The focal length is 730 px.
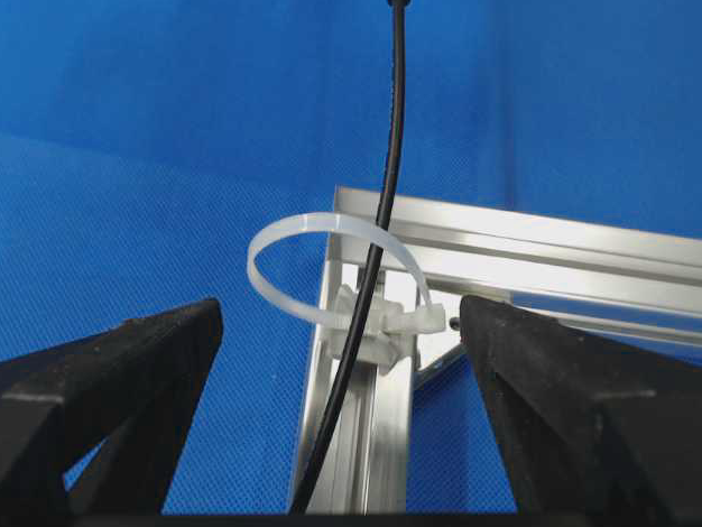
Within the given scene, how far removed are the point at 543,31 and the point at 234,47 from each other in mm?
133

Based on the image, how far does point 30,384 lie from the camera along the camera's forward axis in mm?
95

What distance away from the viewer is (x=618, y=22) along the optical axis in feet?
1.074

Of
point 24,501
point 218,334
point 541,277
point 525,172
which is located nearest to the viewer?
point 24,501

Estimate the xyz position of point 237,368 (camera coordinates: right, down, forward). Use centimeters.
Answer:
(-3.5, 3.3, 22.5)

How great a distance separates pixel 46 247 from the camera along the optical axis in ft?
0.788

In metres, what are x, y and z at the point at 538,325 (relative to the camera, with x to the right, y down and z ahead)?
(0.032, 0.011, 0.124)

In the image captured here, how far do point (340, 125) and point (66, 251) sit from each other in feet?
0.360

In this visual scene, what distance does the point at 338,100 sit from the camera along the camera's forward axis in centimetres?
28.7

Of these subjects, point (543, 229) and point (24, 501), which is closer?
point (24, 501)

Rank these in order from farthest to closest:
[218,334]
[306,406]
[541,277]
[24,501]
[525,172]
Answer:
[525,172] > [541,277] > [306,406] > [218,334] > [24,501]

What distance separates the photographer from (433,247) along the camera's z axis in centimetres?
22.1

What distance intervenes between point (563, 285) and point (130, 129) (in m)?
0.163

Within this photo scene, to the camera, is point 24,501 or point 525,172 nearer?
point 24,501

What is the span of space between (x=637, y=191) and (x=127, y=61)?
0.203 metres

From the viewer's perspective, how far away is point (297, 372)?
227 millimetres

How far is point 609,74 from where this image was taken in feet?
1.016

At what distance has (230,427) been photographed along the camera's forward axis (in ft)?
0.707

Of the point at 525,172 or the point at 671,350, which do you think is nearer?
the point at 671,350

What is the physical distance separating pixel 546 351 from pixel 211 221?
16.4 cm

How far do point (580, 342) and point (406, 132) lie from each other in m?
0.179

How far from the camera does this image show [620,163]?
28.5 centimetres

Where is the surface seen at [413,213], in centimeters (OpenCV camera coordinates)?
(1.9, -1.5, 22.4)
